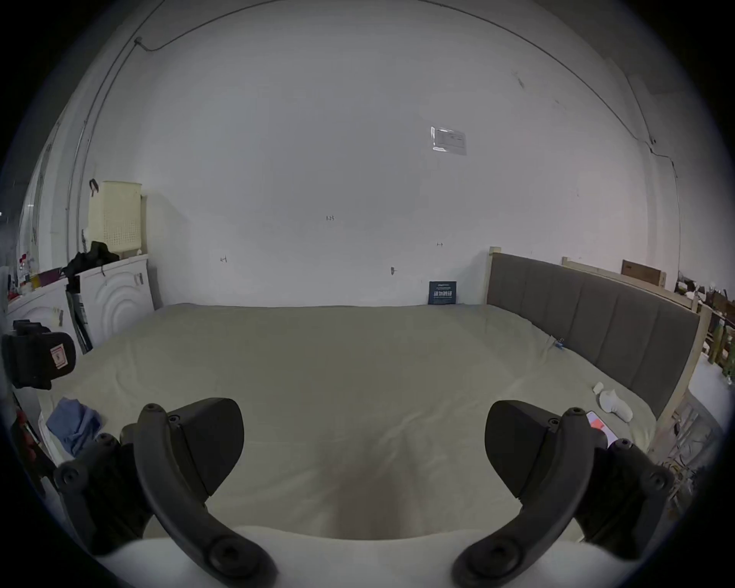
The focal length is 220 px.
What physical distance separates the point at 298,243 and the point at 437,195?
32.27 inches

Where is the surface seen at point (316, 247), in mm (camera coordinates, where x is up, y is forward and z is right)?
(252, 1131, -276)

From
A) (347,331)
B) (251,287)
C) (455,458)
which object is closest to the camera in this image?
(455,458)

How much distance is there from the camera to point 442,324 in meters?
0.91

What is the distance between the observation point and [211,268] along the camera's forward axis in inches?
43.24

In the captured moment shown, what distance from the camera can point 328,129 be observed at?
0.96 metres

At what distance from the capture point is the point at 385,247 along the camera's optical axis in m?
1.17

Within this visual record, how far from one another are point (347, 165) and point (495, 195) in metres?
0.92

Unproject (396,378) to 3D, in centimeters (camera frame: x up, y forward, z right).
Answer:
(-22.5, 55.2, 7.6)

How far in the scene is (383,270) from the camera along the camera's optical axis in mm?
1198

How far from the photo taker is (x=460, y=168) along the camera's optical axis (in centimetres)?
107.6

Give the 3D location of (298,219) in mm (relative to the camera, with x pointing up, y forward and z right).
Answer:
(402, 1082, -371)

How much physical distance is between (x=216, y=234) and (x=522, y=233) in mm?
1955

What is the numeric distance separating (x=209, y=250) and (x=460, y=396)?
1.42m

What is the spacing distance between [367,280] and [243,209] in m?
0.82

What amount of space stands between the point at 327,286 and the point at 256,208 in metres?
0.60

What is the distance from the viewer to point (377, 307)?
1.16 metres

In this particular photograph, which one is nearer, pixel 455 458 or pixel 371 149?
pixel 455 458

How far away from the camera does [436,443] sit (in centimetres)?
34.2

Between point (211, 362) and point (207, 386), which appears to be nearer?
point (207, 386)

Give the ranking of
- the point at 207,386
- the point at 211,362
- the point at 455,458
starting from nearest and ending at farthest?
the point at 455,458
the point at 207,386
the point at 211,362

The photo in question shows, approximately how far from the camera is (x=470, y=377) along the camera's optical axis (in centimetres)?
53.2
